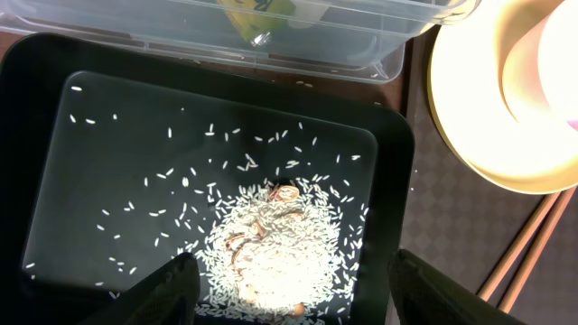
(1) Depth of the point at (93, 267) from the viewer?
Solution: About 21.4 cm
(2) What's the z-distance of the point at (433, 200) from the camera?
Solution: About 25.1 cm
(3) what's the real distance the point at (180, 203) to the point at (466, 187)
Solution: About 24.0 cm
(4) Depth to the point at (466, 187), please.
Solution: About 25.5 cm
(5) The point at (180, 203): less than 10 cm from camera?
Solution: No
